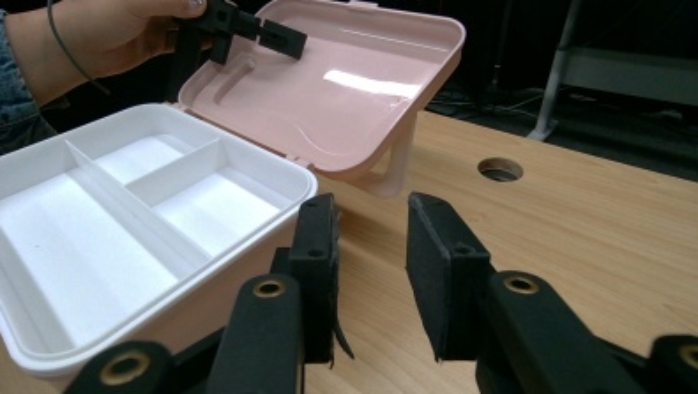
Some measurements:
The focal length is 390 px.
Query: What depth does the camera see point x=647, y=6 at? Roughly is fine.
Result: Its depth is about 1548 millimetres.
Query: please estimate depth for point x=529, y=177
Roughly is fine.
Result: Its depth is about 429 millimetres.
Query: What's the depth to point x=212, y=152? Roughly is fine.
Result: 278 millimetres, roughly.
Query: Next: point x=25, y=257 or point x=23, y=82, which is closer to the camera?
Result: Going with point x=25, y=257.
